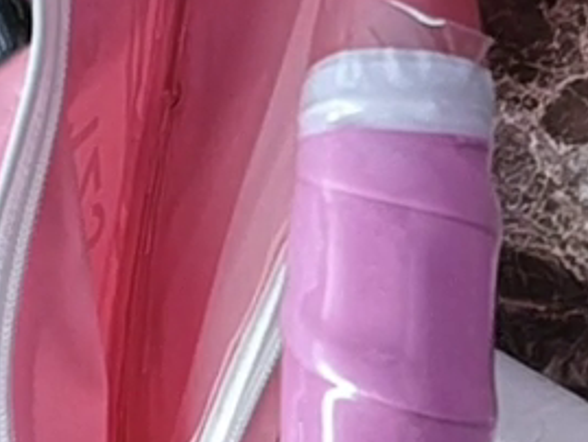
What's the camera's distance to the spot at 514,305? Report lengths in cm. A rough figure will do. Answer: Depth: 19 centimetres.
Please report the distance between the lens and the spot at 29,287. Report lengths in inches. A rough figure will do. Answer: About 6 inches from the camera.
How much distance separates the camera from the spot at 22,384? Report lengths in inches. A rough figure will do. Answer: Around 6 inches.
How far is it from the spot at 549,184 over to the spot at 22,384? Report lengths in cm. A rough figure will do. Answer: About 13 centimetres, straight-line.
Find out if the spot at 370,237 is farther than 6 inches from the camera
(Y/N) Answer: N
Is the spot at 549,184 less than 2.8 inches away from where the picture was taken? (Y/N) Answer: N
